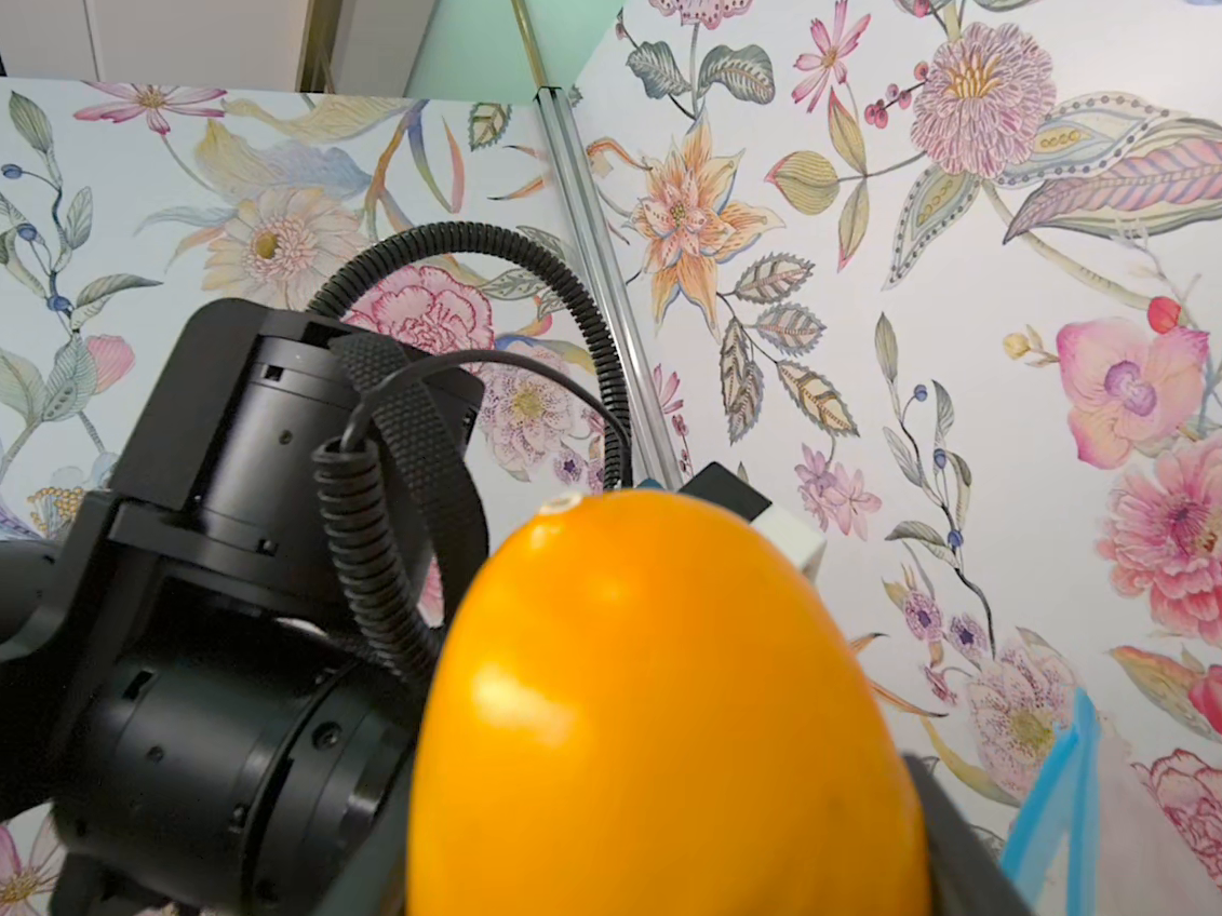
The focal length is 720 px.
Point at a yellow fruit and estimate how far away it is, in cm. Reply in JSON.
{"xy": [619, 831], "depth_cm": 6.2}
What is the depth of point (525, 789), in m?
0.064
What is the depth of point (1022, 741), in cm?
51.7
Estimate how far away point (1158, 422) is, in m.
0.415
